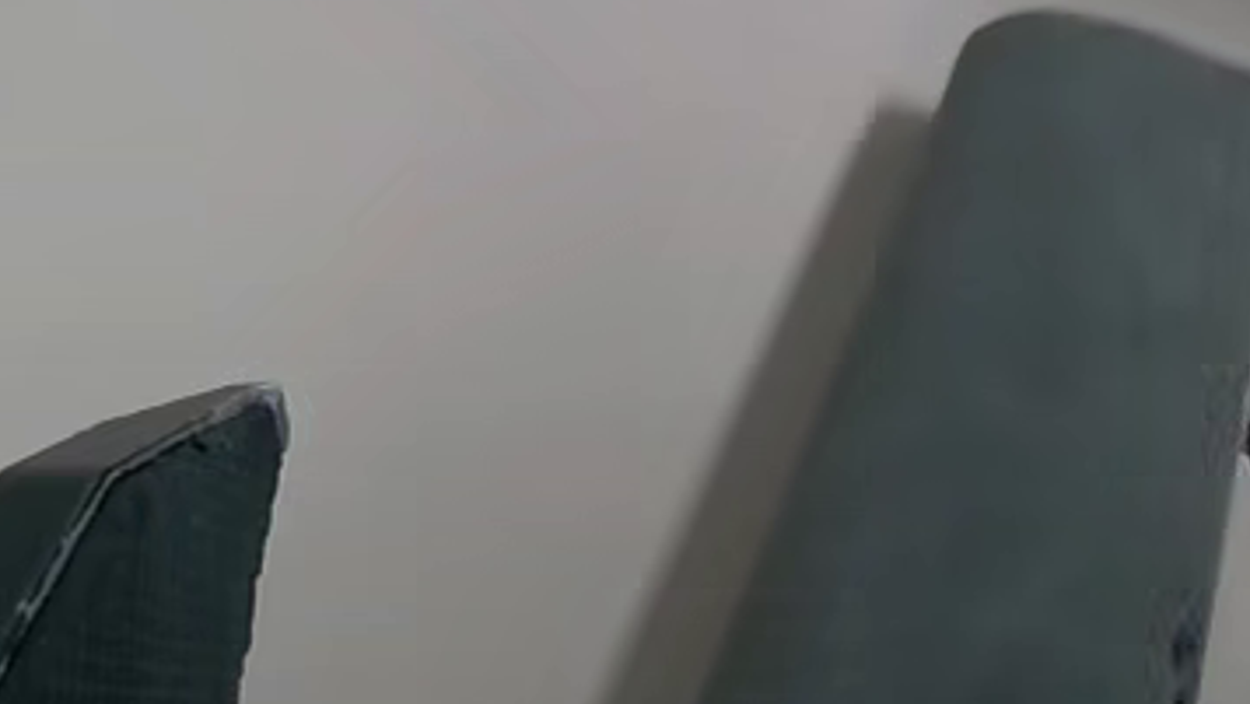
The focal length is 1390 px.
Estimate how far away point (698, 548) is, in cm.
19.7
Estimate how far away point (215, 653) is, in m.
0.085
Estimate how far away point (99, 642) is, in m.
0.069
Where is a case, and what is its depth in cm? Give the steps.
Location: (1031, 488)
Edge pixels: (823, 408), (1215, 567)
Size in the image = √((1215 − 823)² + (567 − 408)²) = 423 px
Actual size ≈ 5.3 cm
Distance from the camera = focal length × actual size ÷ size in the image = 1390 × 5.3 ÷ 423 = 17.4 cm
